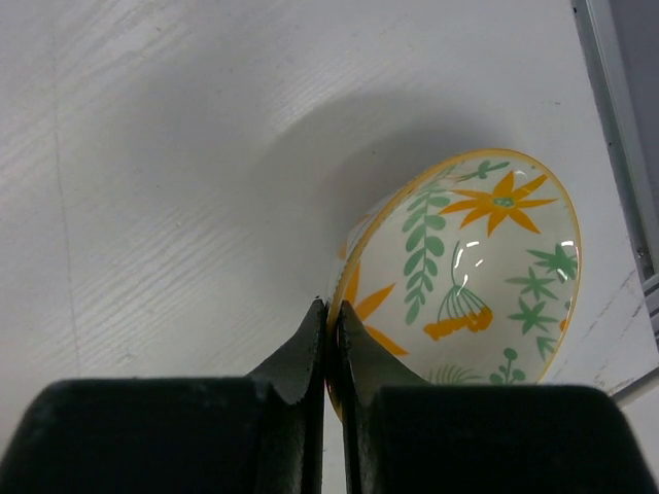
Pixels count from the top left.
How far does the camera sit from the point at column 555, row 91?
about 0.174 m
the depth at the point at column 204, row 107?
about 0.143 m
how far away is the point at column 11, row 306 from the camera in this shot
about 0.162 m
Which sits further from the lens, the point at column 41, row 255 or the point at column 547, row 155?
the point at column 547, row 155
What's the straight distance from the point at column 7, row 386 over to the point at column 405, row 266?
about 0.187 m
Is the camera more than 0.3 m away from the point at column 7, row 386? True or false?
false
